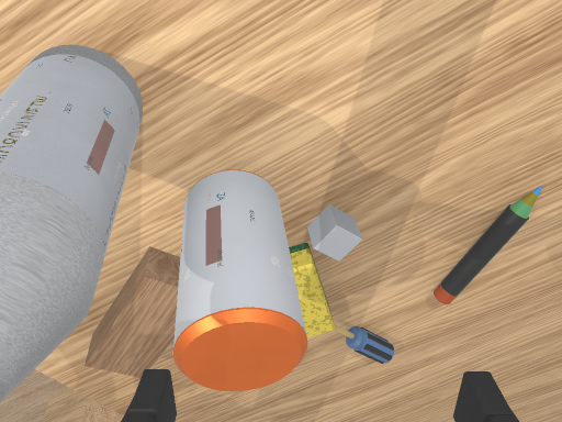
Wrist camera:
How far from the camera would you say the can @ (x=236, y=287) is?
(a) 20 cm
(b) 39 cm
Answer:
(a) 20 cm
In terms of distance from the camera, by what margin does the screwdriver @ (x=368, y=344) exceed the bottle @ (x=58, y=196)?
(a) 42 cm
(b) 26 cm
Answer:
(b) 26 cm
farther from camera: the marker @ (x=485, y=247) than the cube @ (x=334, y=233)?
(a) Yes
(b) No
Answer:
(a) Yes
